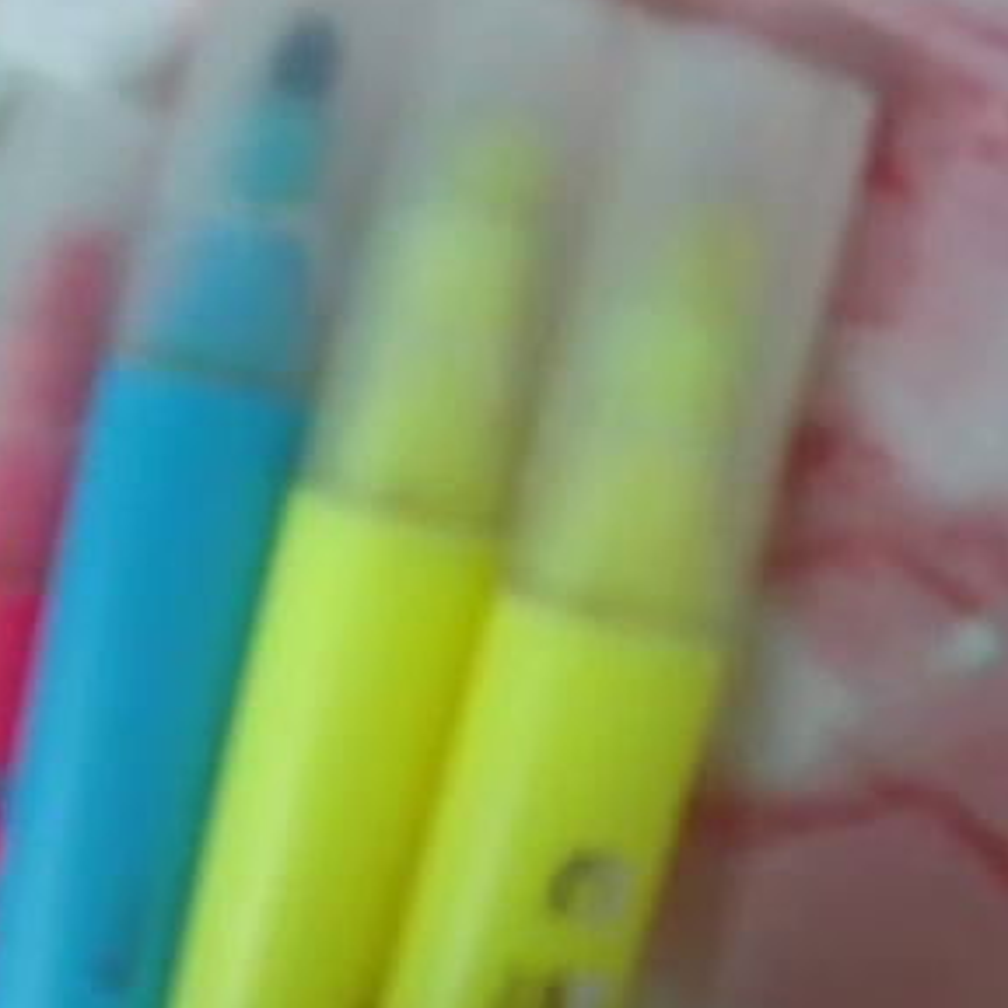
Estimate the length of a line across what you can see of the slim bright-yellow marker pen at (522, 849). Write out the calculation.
True size ≈ 1.4 cm
Edges: (432, 826), (656, 885)
Apparent size = √((656 - 432)² + (885 - 826)²) = 232 px
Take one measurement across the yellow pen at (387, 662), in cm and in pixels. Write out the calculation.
True size ≈ 1.4 cm
Edges: (258, 627), (464, 683)
Apparent size = √((464 - 258)² + (683 - 627)²) = 213 px
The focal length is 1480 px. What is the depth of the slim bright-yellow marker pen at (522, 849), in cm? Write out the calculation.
Depth = focal length × true size / apparent size = 1480 × 1.4 / 232 = 8.9 cm
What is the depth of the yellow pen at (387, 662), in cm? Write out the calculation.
Depth = focal length × true size / apparent size = 1480 × 1.4 / 213 = 9.7 cm
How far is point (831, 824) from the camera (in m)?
0.096
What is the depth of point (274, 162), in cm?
9.6
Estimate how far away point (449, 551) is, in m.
0.090
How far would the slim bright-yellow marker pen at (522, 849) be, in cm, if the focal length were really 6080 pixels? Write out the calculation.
Depth = focal length × true size / apparent size = 6080 × 1.4 / 232 = 36.7 cm
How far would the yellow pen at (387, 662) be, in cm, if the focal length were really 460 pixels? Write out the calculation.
Depth = focal length × true size / apparent size = 460 × 1.4 / 213 = 3.0 cm
